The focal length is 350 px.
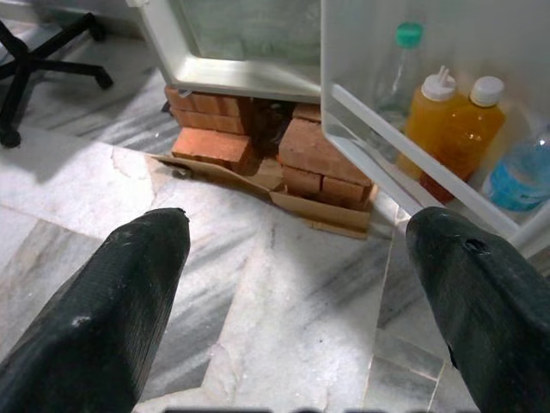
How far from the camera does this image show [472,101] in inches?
15.74

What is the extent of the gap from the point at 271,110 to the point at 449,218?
997 millimetres

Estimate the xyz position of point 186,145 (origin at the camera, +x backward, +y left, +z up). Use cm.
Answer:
(-96.9, 25.7, 15.9)

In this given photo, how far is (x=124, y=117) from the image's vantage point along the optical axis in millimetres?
1165

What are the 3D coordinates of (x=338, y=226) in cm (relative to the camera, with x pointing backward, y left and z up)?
(-86.8, -14.8, -5.8)

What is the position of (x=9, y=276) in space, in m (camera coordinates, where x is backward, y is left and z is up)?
(-0.923, 0.718, -0.197)

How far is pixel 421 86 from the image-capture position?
0.452 meters

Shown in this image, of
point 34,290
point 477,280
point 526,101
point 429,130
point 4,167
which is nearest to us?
point 477,280

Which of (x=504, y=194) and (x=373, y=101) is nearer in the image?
(x=504, y=194)

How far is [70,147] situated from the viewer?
1.127 meters

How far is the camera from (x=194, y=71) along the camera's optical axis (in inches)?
33.71

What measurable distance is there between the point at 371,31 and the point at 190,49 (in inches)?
21.85

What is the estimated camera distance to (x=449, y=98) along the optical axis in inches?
16.83

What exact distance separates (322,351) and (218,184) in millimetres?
510

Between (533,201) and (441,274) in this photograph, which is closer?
(441,274)

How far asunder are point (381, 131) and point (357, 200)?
1.145ft

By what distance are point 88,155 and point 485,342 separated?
1.231m

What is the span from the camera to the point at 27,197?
104.6 centimetres

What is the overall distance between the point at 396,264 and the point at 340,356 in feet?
0.804

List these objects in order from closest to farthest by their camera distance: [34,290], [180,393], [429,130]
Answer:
1. [429,130]
2. [180,393]
3. [34,290]

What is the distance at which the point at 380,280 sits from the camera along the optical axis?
795 millimetres

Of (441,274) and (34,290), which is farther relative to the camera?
(34,290)

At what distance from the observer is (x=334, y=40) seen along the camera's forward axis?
467 mm
